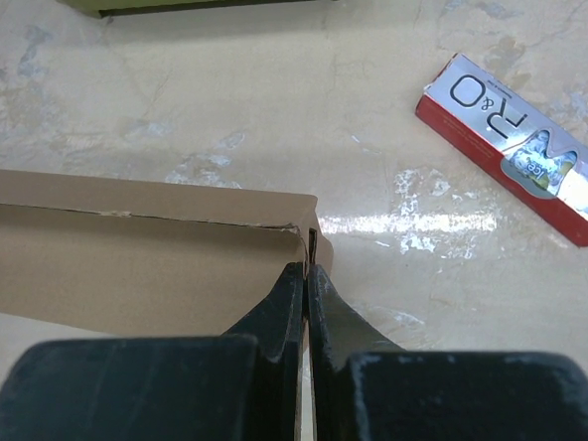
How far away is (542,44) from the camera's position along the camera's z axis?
0.345m

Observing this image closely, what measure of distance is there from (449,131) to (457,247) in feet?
0.330

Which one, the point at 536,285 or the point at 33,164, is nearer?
the point at 536,285

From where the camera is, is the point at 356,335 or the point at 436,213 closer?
the point at 356,335

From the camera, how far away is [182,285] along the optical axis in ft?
0.650

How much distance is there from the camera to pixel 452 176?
342 mm

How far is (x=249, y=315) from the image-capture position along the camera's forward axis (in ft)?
0.313

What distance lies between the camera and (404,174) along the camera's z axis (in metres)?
0.348

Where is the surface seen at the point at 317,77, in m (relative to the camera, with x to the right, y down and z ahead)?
(0.022, -0.135, 0.370)

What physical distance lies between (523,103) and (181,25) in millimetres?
327

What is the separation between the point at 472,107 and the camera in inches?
12.07

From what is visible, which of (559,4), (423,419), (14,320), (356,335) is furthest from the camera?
(14,320)

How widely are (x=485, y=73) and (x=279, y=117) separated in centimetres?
18.0

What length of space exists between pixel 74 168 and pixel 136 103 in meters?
0.088

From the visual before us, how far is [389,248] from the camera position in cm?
34.2

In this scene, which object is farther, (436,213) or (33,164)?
(33,164)

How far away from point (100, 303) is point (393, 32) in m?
0.335

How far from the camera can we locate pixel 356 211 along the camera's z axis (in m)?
0.350

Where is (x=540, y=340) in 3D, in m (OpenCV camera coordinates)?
(0.208, 0.101, 0.316)

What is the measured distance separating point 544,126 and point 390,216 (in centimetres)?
13.9

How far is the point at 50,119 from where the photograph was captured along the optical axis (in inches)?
15.91

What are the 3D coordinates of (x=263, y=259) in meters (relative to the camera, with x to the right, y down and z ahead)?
(-0.014, 0.018, 0.183)

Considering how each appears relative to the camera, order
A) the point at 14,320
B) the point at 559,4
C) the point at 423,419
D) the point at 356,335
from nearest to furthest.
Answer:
the point at 423,419
the point at 356,335
the point at 559,4
the point at 14,320
